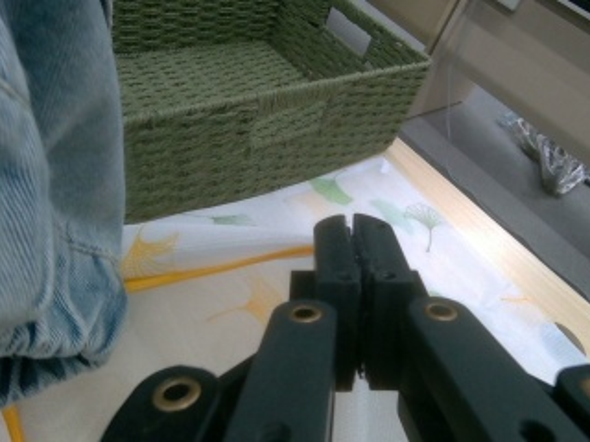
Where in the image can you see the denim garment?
(4,185)

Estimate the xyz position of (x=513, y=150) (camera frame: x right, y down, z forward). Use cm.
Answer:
(103.7, -33.7, 184.6)

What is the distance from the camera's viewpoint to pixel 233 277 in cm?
32.1

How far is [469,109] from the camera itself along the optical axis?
1.976 m

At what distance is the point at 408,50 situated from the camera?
428 mm

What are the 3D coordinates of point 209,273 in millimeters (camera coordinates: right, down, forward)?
(-67, 41, 317)

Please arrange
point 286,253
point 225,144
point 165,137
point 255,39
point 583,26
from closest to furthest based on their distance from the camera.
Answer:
point 165,137 < point 225,144 < point 286,253 < point 255,39 < point 583,26

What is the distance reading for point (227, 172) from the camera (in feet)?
1.062

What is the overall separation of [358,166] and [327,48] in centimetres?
17.2

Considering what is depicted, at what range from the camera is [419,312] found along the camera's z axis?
71 mm

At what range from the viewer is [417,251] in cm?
38.8

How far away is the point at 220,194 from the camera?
0.337 metres

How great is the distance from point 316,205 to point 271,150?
80 mm

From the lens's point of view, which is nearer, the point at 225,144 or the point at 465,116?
the point at 225,144

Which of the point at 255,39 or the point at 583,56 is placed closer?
the point at 255,39

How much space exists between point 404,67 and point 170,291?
29.7 cm

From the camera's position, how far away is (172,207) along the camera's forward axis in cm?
30.9

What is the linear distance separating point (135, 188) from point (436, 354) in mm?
253
